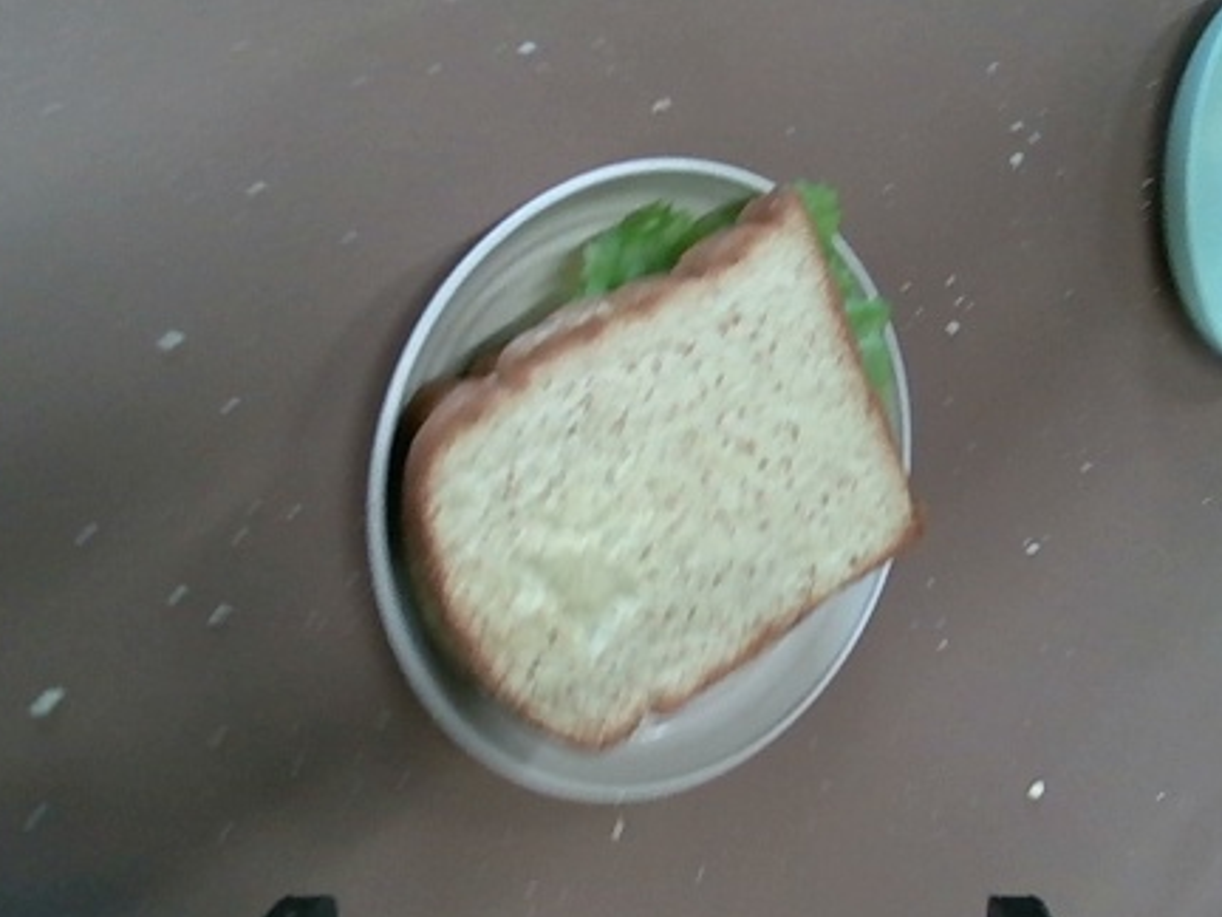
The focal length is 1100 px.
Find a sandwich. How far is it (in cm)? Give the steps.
Pixel: (666, 471)
Edge pixels: (555, 312), (774, 641)
Size in pixels = √((774 - 555)² + (641 - 312)²) = 395 px
True size ≈ 11.2 cm
Depth = focal length · true size / size in pixels = 1100 · 11.2 / 395 = 31.2 cm
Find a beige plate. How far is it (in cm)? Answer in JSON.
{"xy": [510, 273], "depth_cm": 30.5}
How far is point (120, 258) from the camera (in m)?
0.259
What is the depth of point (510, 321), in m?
0.311
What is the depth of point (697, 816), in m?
0.402
